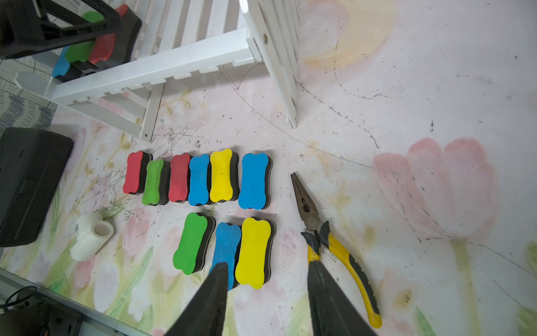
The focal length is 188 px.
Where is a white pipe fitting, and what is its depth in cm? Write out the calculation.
Location: (89, 235)
Edge pixels: (76, 227), (100, 248)
Size in the image = sqrt((100 - 76)**2 + (248 - 227)**2) = 32 px
Actual size ~ 5.2 cm
Depth = focal length * actual size / size in the image = 188 * 5.2 / 32 = 30.6 cm
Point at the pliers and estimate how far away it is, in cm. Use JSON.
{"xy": [342, 256], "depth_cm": 19.7}
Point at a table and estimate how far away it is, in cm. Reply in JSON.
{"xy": [421, 87], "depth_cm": 22.5}
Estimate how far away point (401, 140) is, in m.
0.22
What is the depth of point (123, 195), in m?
0.35
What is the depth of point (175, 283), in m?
0.27
